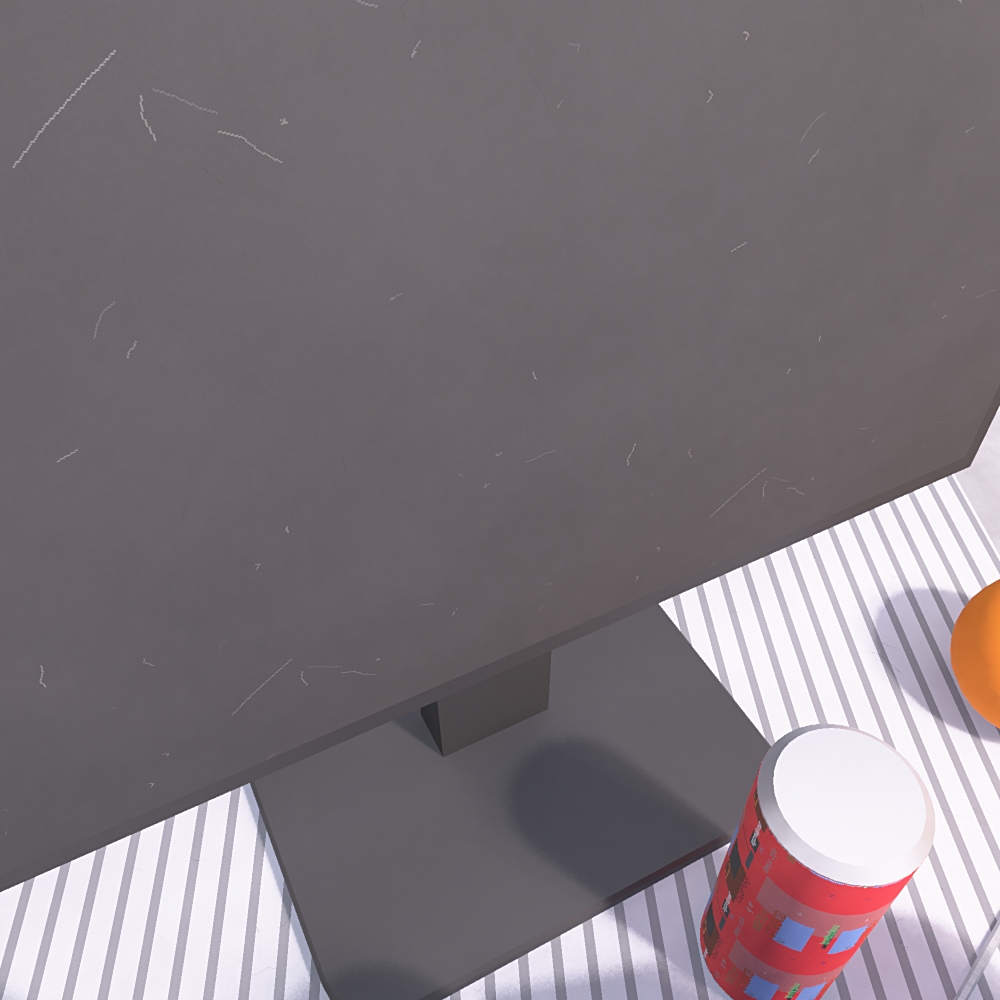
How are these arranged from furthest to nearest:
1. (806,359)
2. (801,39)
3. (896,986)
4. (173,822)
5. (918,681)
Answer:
(918,681) → (173,822) → (896,986) → (806,359) → (801,39)

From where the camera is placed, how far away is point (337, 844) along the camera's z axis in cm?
41.0

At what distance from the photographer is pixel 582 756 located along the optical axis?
1.435ft

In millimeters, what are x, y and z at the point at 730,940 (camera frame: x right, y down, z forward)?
(84, 160, 347)

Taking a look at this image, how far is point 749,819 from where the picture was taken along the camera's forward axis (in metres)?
0.31

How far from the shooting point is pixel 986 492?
141.2cm

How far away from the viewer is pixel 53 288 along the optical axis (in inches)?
7.96

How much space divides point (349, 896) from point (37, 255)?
29.3 centimetres

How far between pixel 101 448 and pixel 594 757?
0.28m

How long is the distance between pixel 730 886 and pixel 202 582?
0.21 metres

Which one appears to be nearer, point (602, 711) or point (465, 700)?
point (465, 700)

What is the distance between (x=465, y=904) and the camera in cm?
39.2

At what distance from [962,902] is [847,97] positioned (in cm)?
32.5

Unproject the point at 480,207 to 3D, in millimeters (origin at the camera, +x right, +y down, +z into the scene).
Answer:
(-5, -73, 239)

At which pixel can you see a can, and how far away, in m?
[814,862], 0.280 m

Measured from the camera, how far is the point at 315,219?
220 mm

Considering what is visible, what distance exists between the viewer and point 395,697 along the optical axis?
1.205 feet

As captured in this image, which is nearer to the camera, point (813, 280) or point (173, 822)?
point (813, 280)
